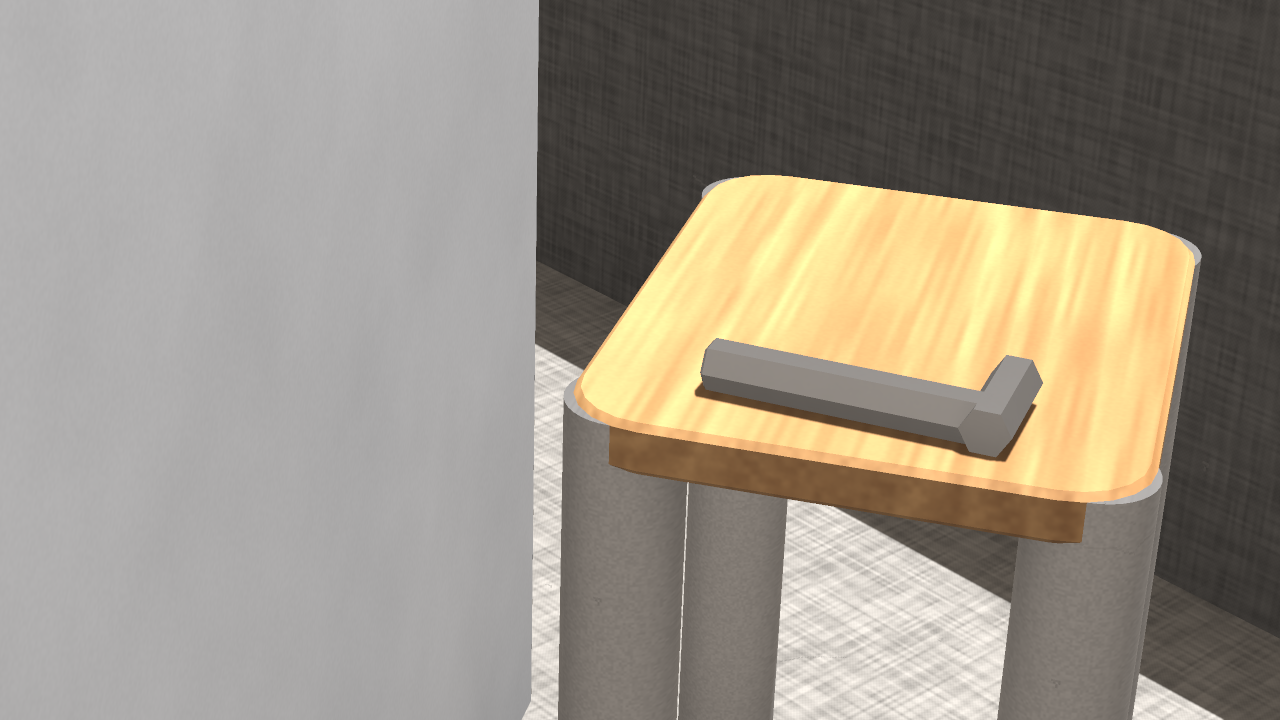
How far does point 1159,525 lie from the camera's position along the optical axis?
0.396m

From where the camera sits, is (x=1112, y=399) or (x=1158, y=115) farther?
(x=1158, y=115)

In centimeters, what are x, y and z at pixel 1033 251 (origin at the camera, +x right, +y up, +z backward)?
(6.3, 1.7, -37.4)

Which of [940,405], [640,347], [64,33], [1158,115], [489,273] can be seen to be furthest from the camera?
[1158,115]

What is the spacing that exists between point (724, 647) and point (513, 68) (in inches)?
4.35

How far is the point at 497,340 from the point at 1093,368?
11.7 centimetres

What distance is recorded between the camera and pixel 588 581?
1.087 ft

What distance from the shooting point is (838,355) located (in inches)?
13.31

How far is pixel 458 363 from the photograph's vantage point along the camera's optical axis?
0.389 m

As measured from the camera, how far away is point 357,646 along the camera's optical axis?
35.6 centimetres

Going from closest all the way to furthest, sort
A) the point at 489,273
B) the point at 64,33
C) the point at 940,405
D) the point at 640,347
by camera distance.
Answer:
the point at 64,33 < the point at 940,405 < the point at 640,347 < the point at 489,273

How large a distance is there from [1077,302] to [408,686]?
0.125 meters

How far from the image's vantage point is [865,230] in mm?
379

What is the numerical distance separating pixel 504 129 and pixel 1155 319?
11.5 cm

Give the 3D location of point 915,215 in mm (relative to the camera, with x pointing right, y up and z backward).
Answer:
(45, 24, -385)

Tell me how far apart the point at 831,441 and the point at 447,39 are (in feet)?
0.305

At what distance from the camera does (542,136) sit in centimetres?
65.0

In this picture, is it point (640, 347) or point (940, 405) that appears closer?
point (940, 405)

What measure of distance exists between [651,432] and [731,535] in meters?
0.098

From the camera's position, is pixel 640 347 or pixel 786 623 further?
pixel 786 623

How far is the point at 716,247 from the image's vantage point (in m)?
0.371

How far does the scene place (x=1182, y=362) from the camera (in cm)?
38.1

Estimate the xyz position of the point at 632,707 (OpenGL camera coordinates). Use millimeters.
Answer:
(-1, -50, -340)
